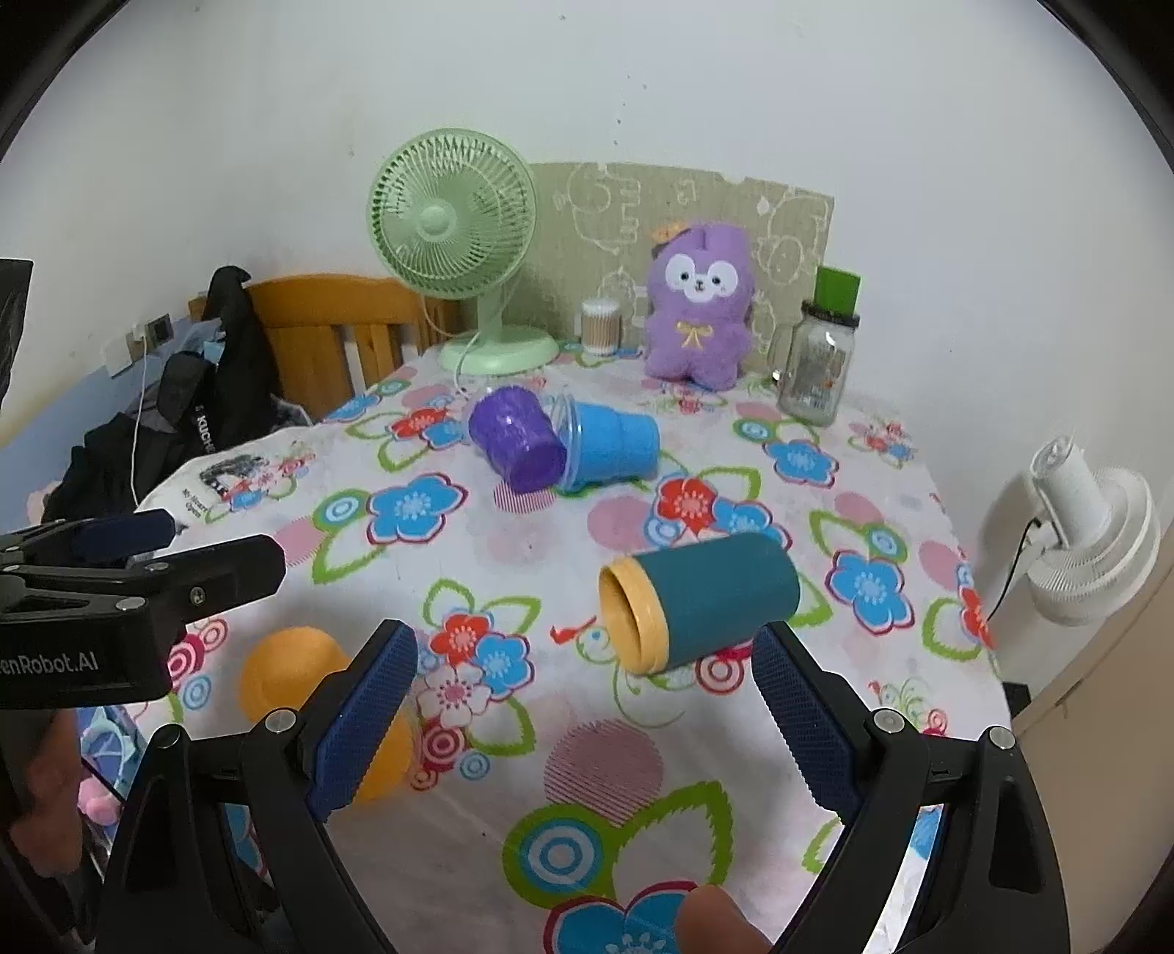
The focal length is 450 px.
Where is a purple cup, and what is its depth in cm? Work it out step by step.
Location: (511, 428)
Edge pixels: (490, 393), (544, 489)
Apparent span = √((544 − 490)² + (489 − 393)²) = 110 px
Physical span ≈ 9.1 cm
Depth = focal length × physical span ÷ apparent span = 450 × 9.1 ÷ 110 = 37.2 cm
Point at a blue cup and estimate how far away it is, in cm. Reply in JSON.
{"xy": [609, 445], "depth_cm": 34.8}
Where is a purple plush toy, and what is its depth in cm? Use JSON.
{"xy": [698, 279], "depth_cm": 49.7}
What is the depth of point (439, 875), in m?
0.15
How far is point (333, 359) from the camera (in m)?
0.82
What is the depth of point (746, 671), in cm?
24.2
